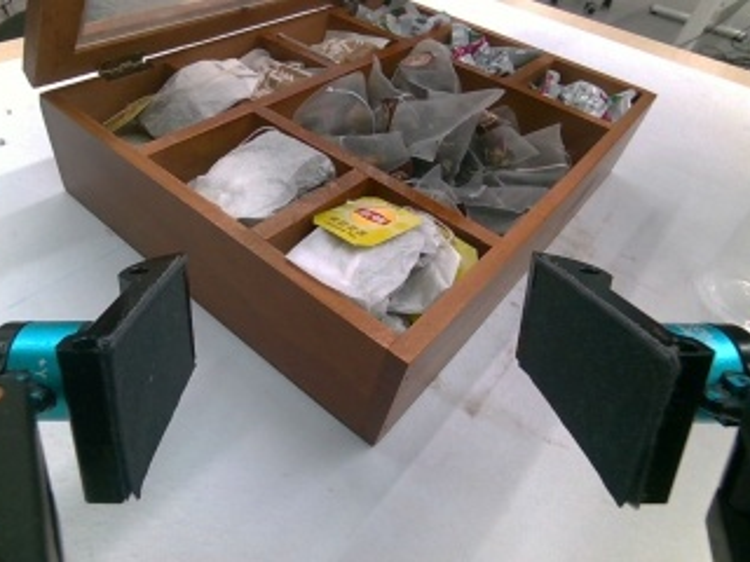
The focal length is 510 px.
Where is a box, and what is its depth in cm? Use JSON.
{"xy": [362, 366], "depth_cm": 15.2}
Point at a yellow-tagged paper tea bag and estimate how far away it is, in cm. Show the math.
Location: (364, 221)
Edge pixels: (315, 221), (420, 221)
Span in pixels = 420 - 315 = 105 px
Real span ≈ 3.7 cm
Depth = focal length · real span / span in pixels = 510 · 3.7 / 105 = 18.0 cm
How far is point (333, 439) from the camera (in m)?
0.175
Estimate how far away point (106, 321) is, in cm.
7.6
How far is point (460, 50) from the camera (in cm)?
30.3
